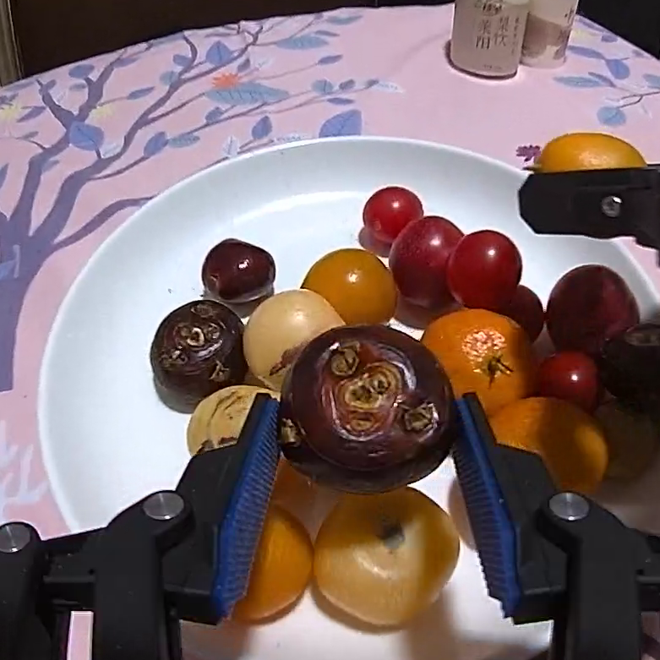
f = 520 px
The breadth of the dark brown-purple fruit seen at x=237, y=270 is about 32 mm.
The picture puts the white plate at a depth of 271 mm.
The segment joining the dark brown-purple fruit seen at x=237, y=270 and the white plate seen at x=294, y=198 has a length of 68 mm.
